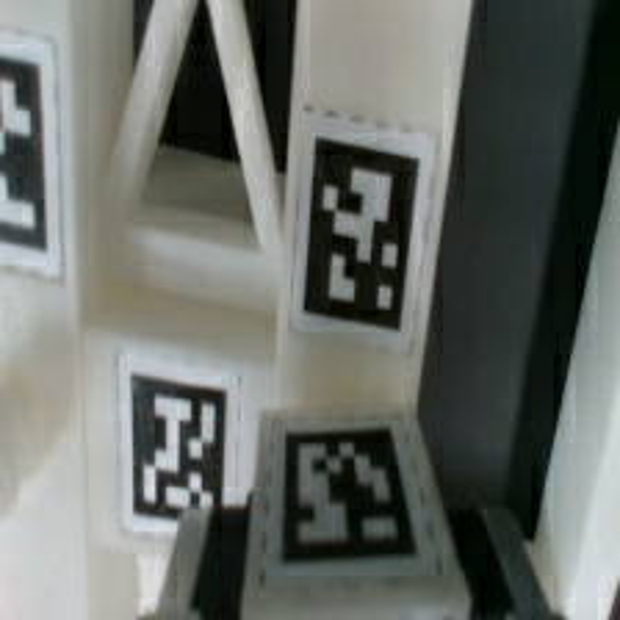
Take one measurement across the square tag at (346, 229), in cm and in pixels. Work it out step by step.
True span ≈ 2.2 cm
Edge pixels: (297, 223), (421, 239)
Apparent span = √((421 − 297)² + (239 − 223)²) = 125 px
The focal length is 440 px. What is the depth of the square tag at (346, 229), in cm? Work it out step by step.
Distance = focal length × true span ÷ apparent span = 440 × 2.2 ÷ 125 = 7.7 cm
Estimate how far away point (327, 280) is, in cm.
8.0
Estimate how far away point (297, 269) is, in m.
0.08
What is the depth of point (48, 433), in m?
0.09
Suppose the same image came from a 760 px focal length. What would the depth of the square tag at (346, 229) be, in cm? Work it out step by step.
Distance = focal length × true span ÷ apparent span = 760 × 2.2 ÷ 125 = 13.4 cm
